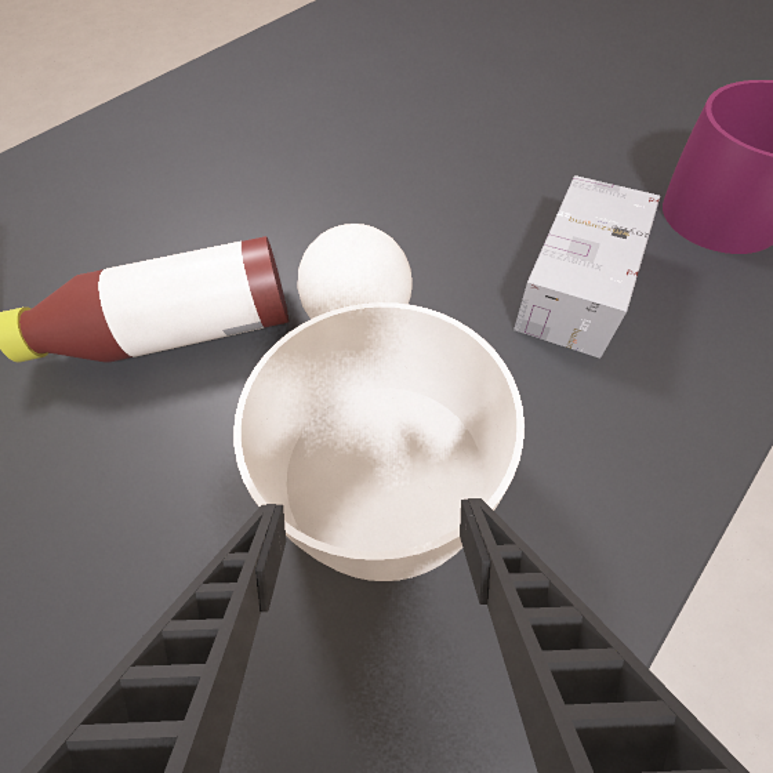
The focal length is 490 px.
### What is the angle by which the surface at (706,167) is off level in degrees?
~89 deg

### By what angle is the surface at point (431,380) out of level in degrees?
~83 deg

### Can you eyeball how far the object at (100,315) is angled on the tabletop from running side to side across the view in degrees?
~15 deg

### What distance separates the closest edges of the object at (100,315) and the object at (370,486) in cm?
~5.1 cm

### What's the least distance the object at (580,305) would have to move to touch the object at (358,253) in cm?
~6.4 cm

